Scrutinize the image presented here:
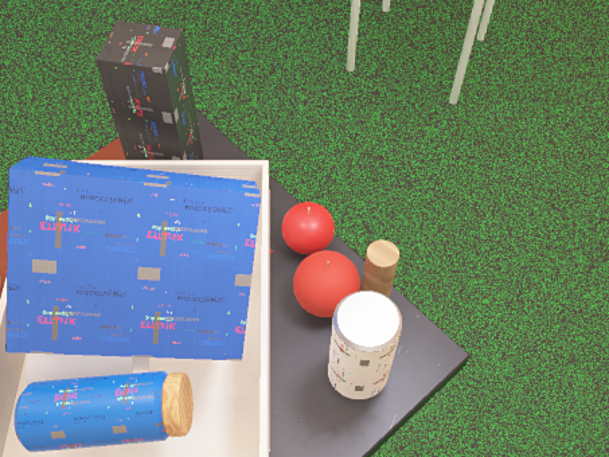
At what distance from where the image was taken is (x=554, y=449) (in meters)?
1.529

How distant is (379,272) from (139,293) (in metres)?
0.253

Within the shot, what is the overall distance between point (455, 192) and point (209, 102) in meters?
0.853

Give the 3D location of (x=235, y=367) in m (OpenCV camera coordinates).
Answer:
(-0.073, 0.150, 0.716)

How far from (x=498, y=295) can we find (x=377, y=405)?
118.5 cm

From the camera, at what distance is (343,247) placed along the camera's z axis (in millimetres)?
816

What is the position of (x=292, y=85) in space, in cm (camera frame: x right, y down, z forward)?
(-3.8, -48.5, 227.5)

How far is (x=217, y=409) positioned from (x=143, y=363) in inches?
3.67

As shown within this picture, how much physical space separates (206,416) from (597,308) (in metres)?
1.415

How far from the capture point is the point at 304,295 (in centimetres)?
71.7

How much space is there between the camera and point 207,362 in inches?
28.34

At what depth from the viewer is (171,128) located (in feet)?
2.514

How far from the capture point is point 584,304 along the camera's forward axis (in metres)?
1.771

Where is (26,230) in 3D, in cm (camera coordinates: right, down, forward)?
(-22.8, 0.2, 56.9)

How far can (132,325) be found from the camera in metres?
0.604

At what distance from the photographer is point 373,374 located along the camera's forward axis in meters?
0.644

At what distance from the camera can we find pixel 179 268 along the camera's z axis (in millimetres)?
596
